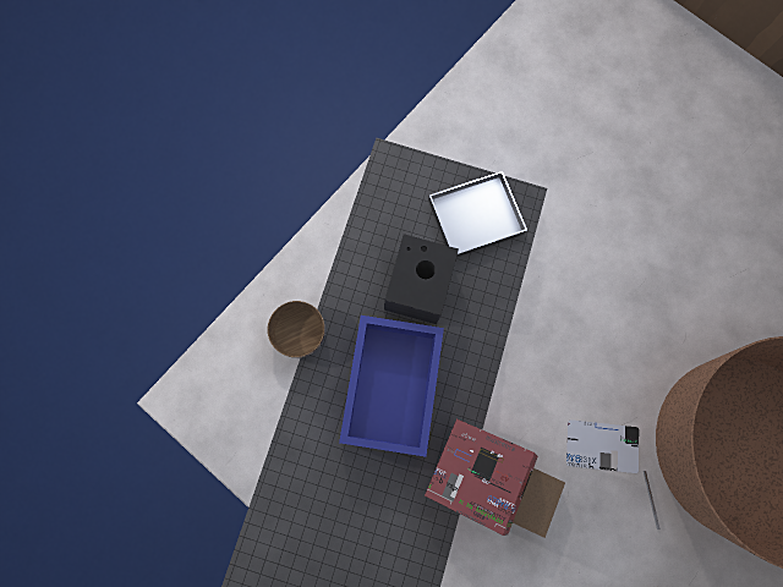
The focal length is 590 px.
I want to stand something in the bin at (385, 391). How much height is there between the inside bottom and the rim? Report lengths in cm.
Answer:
3.8 centimetres
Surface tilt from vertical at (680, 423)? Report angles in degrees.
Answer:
7°
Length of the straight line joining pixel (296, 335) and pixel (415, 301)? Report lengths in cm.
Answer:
15.8 centimetres
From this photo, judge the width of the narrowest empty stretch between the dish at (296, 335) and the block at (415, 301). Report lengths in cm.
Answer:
7.5 centimetres
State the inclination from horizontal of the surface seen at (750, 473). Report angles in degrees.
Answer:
0°
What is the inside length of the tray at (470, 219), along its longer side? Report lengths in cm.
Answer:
9.7 centimetres
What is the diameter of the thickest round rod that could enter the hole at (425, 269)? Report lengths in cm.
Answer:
2.3 centimetres
